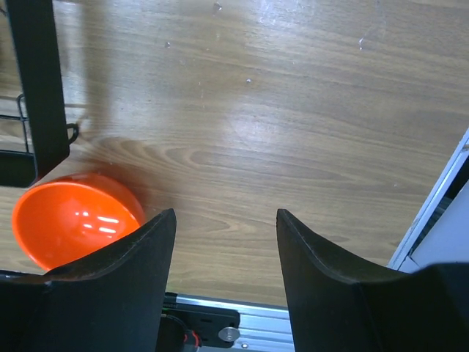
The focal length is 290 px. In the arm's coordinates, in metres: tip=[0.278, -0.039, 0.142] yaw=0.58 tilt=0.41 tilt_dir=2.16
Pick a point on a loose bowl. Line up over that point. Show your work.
Loose bowl: at (69, 216)
Where the gripper would land: (229, 136)
Error right in the picture ≈ -0.154 m
Error up in the picture ≈ -0.070 m
Picture right, in the arm's axes = (cos(yaw), sin(yaw)) = (cos(0.58), sin(0.58)) = (0.836, 0.548)
Picture up, in the arm's axes = (-sin(yaw), cos(yaw)) = (-0.548, 0.836)
Move = error right × picture right + error up × picture up = -0.154 × (0.836, 0.548) + (-0.070) × (-0.548, 0.836) = (-0.090, -0.143) m
Target = tip + move = (0.278, -0.039) + (-0.090, -0.143) = (0.188, -0.182) m
Distance to move = √((-0.090)² + (-0.143)²) = 0.169 m
Lined up before moving (within 0.02 m)? 0.169 ≥ 0.02, so no
